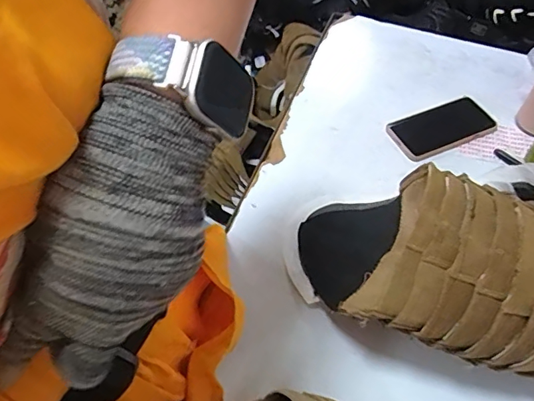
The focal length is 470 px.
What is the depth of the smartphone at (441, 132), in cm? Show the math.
Opposite edges: (397, 144), (487, 112)
Actual size parallel to the image plane ≈ 15.0 cm
Size in the image = √((487 − 397)² + (144 − 112)²) = 96 px
Depth = focal length × actual size / size in the image = 470 × 15.0 / 96 = 73.4 cm
